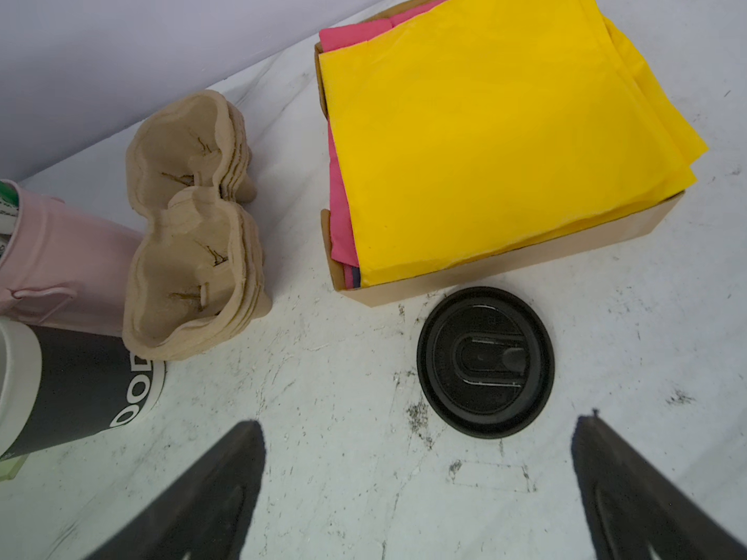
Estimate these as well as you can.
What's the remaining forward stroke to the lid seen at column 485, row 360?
10.6 cm.
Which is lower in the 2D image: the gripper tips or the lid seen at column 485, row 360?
The gripper tips.
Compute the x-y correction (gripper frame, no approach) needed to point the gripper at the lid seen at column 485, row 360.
Right 4.7 cm; down 8.2 cm.
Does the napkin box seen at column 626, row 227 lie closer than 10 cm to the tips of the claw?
No.
